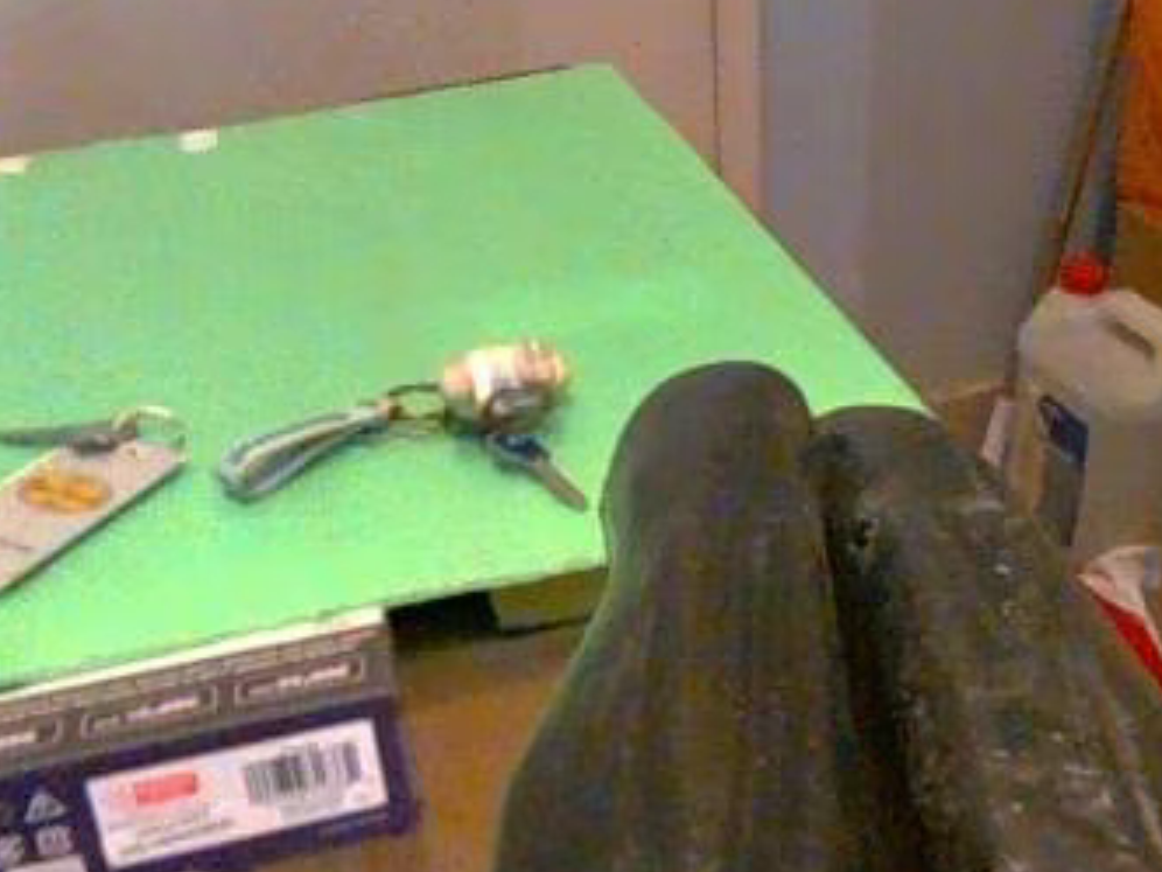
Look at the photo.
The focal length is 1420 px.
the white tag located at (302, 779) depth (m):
0.381
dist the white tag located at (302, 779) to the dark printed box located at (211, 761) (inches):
1.0
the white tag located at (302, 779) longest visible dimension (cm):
7.4
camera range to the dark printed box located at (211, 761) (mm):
373
